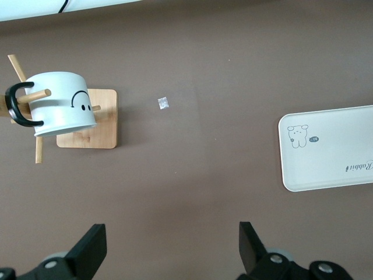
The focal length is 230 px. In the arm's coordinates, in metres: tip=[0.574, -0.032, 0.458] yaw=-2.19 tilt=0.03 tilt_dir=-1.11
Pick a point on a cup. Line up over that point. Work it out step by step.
Cup: at (61, 104)
Going straight down, the gripper lands at: (182, 154)
Gap right in the picture ≈ -0.175 m
Gap up in the picture ≈ 0.111 m
Picture right, in the arm's axes = (cos(yaw), sin(yaw)) = (cos(-2.19), sin(-2.19)) = (-0.580, -0.814)
Picture up, in the arm's axes = (-sin(yaw), cos(yaw)) = (0.814, -0.580)
Move = gap right × picture right + gap up × picture up = -0.175 × (-0.580, -0.814) + 0.111 × (0.814, -0.580) = (0.192, 0.078) m
Target = tip + move = (0.574, -0.032) + (0.192, 0.078) = (0.766, 0.046) m
Length of the move = √(0.192² + 0.078²) = 0.207 m
Lined up before moving (within 0.02 m)? 0.207 ≥ 0.02, so no
